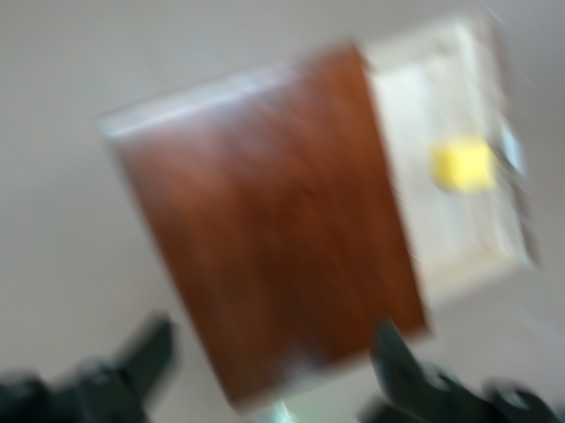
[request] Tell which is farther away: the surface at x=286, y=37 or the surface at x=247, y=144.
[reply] The more distant is the surface at x=286, y=37.
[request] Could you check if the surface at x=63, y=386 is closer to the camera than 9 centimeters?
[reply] no
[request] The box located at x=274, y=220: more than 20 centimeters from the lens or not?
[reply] yes
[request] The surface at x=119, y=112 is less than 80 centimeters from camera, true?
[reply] yes
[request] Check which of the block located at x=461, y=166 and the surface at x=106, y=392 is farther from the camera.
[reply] I'd go with the block located at x=461, y=166.
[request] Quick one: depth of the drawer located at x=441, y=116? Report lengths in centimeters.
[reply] Approximately 46.0 centimeters.
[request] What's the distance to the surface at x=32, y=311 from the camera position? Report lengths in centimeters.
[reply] Around 54.0 centimeters.
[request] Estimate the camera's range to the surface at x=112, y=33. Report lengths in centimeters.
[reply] I'd estimate 47.2 centimeters.
